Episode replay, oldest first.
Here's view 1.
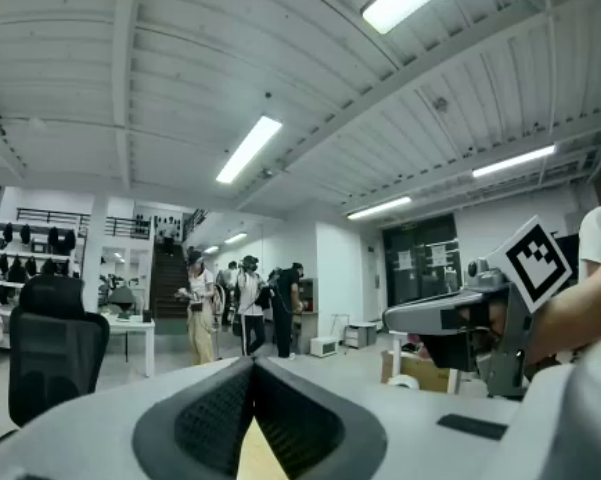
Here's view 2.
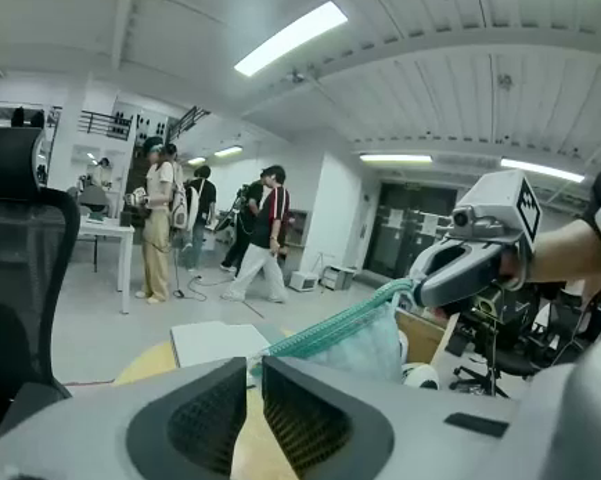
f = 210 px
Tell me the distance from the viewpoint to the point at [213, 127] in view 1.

2.15 m

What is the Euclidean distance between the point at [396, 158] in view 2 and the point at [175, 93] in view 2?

3.66 m

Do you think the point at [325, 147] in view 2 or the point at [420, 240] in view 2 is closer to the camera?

the point at [325, 147] in view 2

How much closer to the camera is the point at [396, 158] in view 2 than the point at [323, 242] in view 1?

0.83 m

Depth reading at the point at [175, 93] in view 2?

2.44 m

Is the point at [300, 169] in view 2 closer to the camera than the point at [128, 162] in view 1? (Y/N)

N

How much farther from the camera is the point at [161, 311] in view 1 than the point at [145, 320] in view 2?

2.80 m

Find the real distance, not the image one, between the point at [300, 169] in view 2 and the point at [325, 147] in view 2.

0.65 m

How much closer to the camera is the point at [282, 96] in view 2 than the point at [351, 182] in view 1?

1.13 m

